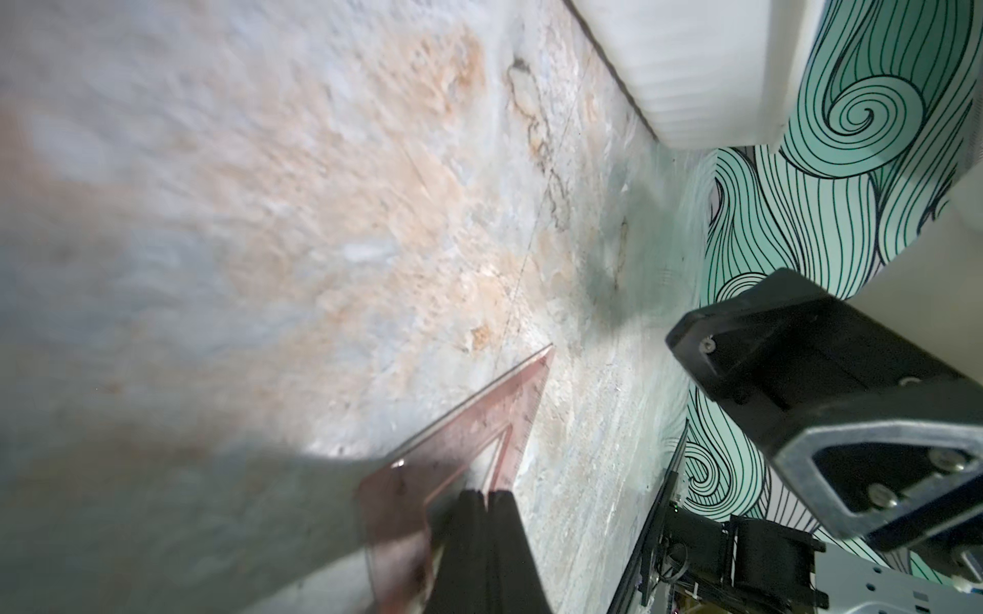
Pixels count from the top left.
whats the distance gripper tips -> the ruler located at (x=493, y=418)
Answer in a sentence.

The distance from the fingertips to the ruler is 2.3 cm.

